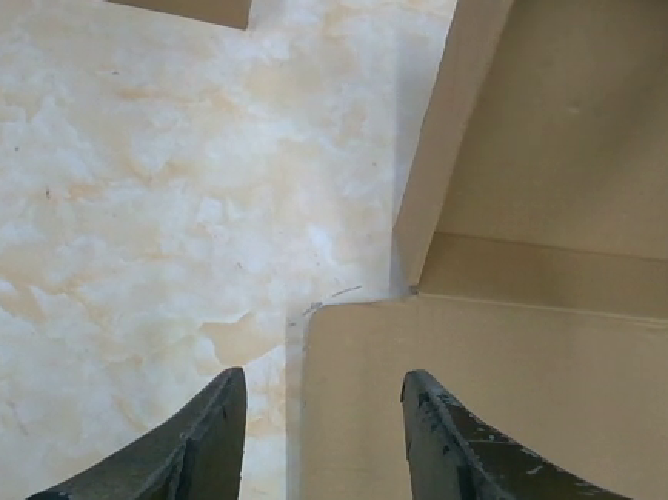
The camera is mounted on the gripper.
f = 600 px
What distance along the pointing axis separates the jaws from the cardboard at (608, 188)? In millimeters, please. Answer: approx. 203 millimeters
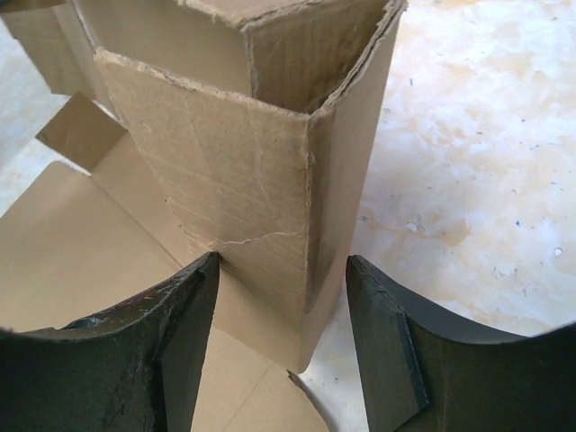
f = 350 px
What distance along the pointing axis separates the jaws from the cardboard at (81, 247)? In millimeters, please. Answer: approx. 101 millimeters
